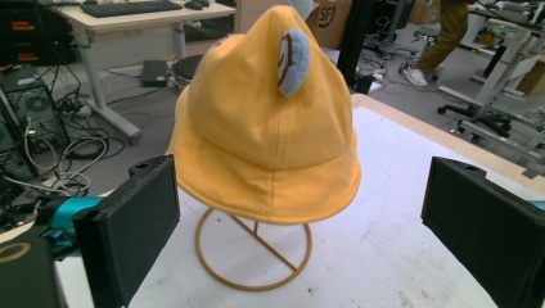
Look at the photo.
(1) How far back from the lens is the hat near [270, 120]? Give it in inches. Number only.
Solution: 7.7
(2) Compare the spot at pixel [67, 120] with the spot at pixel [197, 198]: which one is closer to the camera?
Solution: spot at pixel [197, 198]
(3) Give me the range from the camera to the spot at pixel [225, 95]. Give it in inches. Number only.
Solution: 7.7
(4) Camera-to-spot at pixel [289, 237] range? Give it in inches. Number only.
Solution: 15.4
